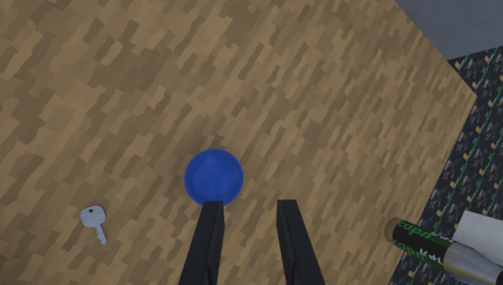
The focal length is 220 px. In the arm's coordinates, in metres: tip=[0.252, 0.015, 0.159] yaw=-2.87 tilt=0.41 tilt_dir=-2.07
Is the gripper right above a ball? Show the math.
Ball: at (213, 177)
Where the gripper would land: (221, 177)
Gap right in the image: about -0.007 m
Gap up in the image: about 0.001 m
Image right, in the arm's axes = (cos(yaw), sin(yaw)) = (cos(-2.87), sin(-2.87)) = (-0.963, -0.268)
Image up, in the arm's axes = (-sin(yaw), cos(yaw)) = (0.268, -0.963)
Move = gap right * image right + gap up * image up = -0.007 * (-0.963, -0.268) + 0.001 * (0.268, -0.963) = (0.007, 0.001) m
Goal = tip + move = (0.252, 0.015) + (0.007, 0.001) = (0.259, 0.016) m
Distance to move = sqrt(0.007^2 + 0.001^2) = 0.007 m
Lined up (within 0.02 m)? 0.007 < 0.02, so yes
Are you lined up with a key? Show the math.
Key: at (95, 219)
Where the gripper would land: (221, 177)
Gap right in the image: about -0.128 m
Gap up in the image: about -0.049 m
Image right, in the arm's axes = (cos(yaw), sin(yaw)) = (cos(-2.87), sin(-2.87)) = (-0.963, -0.268)
Image up, in the arm's axes = (-sin(yaw), cos(yaw)) = (0.268, -0.963)
Move = gap right * image right + gap up * image up = -0.128 * (-0.963, -0.268) + (-0.049) * (0.268, -0.963) = (0.110, 0.081) m
Goal = tip + move = (0.252, 0.015) + (0.110, 0.081) = (0.362, 0.096) m
Distance to move = sqrt(0.110^2 + 0.081^2) = 0.137 m
Lined up (within 0.02 m)? 0.137 >= 0.02, so no
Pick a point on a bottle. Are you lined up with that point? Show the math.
Bottle: at (443, 253)
Where the gripper would land: (221, 177)
Gap right in the image: about 0.288 m
Gap up in the image: about -0.122 m
Image right, in the arm's axes = (cos(yaw), sin(yaw)) = (cos(-2.87), sin(-2.87)) = (-0.963, -0.268)
Image up, in the arm's axes = (-sin(yaw), cos(yaw)) = (0.268, -0.963)
Move = gap right * image right + gap up * image up = 0.288 * (-0.963, -0.268) + (-0.122) * (0.268, -0.963) = (-0.310, 0.040) m
Goal = tip + move = (0.252, 0.015) + (-0.310, 0.040) = (-0.058, 0.055) m
Distance to move = sqrt((-0.310)^2 + 0.040^2) = 0.313 m
Lined up (within 0.02 m)? 0.313 >= 0.02, so no
